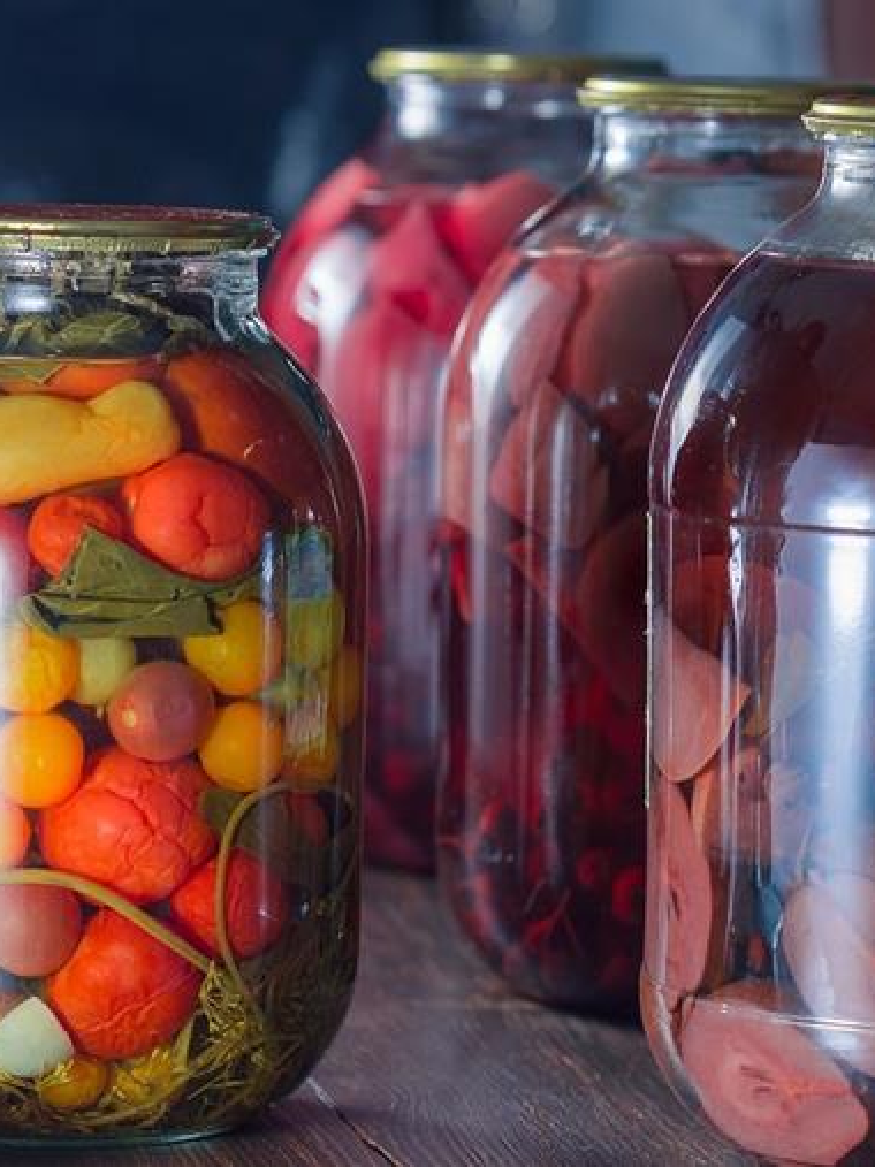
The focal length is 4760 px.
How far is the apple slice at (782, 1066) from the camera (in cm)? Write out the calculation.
Edges: (685, 1005), (841, 1160)
True size ~ 4.6 cm
Size in pixels = sqrt((841 - 685)**2 + (1160 - 1005)**2) = 220 px
Depth = focal length * true size / size in pixels = 4760 * 4.6 / 220 = 99.5 cm
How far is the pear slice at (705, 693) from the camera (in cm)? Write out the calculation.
Edges: (671, 624), (671, 782)
True size ~ 3.4 cm
Size in pixels = 782 - 624 = 158 px
Depth = focal length * true size / size in pixels = 4760 * 3.4 / 158 = 102.4 cm
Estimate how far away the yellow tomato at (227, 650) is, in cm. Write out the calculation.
Edges: (191, 667), (265, 609)
True size ~ 2.0 cm
Size in pixels = sqrt((265 - 191)**2 + (667 - 609)**2) = 94 px
Depth = focal length * true size / size in pixels = 4760 * 2.0 / 94 = 101.3 cm
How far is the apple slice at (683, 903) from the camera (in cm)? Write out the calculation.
Edges: (676, 785), (672, 1001)
True size ~ 4.6 cm
Size in pixels = sqrt((676 - 672)**2 + (1001 - 785)**2) = 216 px
Depth = focal length * true size / size in pixels = 4760 * 4.6 / 216 = 101.4 cm
